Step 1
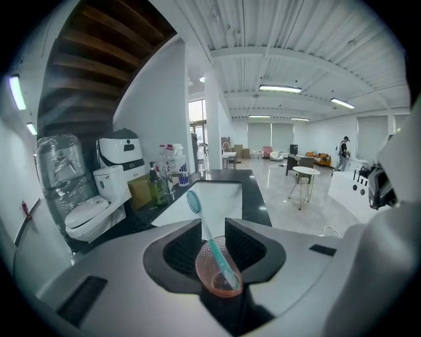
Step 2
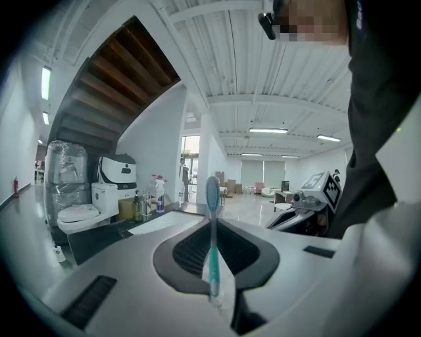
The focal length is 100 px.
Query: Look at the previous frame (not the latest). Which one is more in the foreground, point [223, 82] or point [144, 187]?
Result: Point [144, 187].
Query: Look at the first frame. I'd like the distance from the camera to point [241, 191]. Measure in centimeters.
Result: Approximately 50 centimeters.
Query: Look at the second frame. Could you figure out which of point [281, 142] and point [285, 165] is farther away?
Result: Point [285, 165].
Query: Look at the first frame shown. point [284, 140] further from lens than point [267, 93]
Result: Yes.
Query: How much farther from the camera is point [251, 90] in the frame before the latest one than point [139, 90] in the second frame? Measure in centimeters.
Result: 145 centimeters.
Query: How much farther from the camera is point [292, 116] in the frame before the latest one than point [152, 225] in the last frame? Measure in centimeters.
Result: 310 centimeters.
